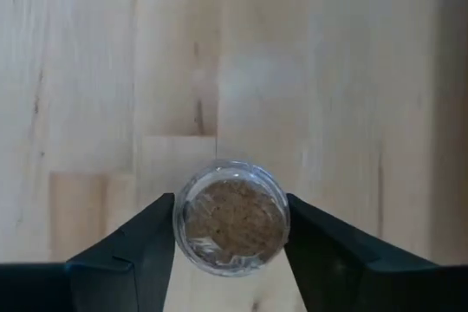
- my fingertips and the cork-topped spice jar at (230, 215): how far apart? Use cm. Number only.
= 2.3
